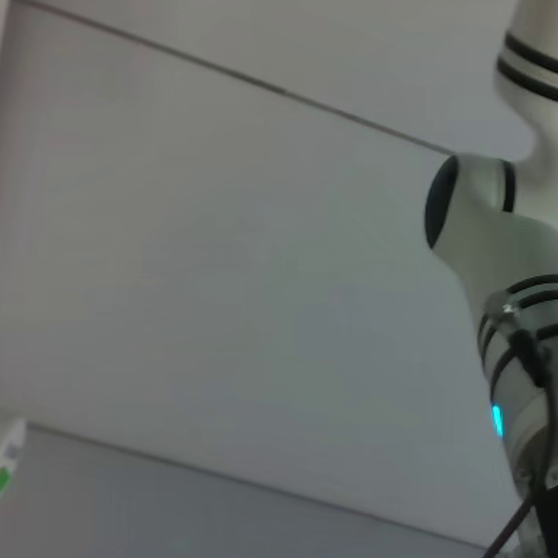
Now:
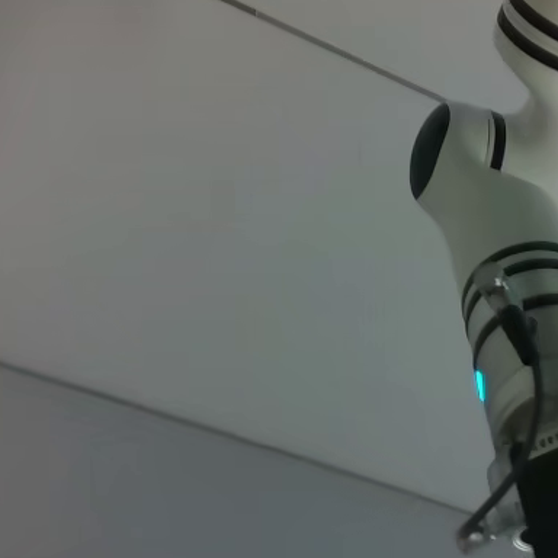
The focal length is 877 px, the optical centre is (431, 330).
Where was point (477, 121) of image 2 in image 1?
[486, 169]
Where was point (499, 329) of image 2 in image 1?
[514, 360]
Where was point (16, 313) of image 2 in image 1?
[65, 387]
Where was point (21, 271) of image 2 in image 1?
[68, 346]
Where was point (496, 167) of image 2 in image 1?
[508, 210]
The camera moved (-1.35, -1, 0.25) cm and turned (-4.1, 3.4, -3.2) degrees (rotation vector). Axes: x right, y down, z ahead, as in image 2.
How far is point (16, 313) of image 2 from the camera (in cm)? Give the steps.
Same point in image 1: (65, 387)
Lens distortion: too large to triangulate
Estimated depth ≈ 77.6 cm
